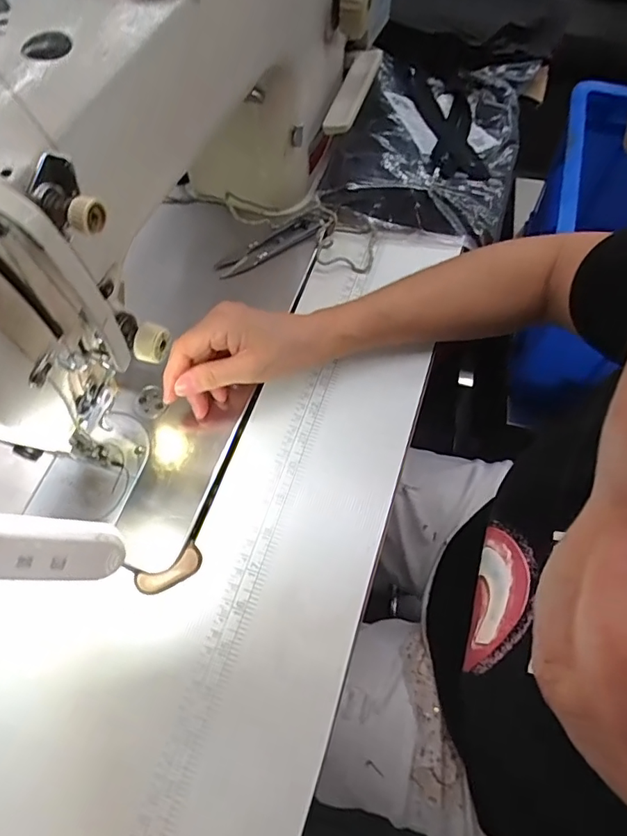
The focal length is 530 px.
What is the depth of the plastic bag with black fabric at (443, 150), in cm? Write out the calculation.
Edges: (516, 63), (471, 247)
Physical size ≈ 18.5 cm
Size in the image = √((516 − 471)² + (247 − 63)²) = 189 px
Depth = focal length × physical size / size in the image = 530 × 18.5 / 189 = 51.9 cm
